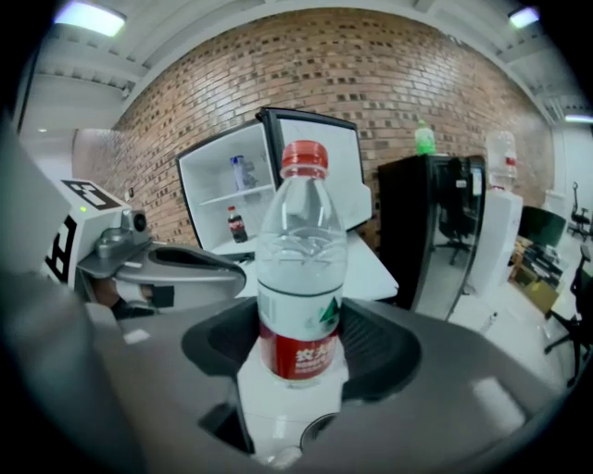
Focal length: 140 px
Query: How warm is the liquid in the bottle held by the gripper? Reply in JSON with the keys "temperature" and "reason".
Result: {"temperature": null, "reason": "The photo can't show how warm the liquid is."}
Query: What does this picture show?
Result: A gripper holds a clear plastic bottle in a room with a brick wall, with an open cabinet or small fridge, a black cabinet and office chairs in the background.
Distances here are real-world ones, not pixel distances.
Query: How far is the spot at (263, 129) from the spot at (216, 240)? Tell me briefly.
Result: approx 50.6 cm
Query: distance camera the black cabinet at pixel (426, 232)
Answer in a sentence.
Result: The black cabinet at pixel (426, 232) sits about 39.6 cm away.
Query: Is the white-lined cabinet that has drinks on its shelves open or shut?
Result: It is open.
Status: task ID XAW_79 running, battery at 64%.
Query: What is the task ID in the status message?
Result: The task ID is XAW_79.
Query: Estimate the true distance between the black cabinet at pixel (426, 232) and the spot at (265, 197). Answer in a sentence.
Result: I'd say 67.9 cm.
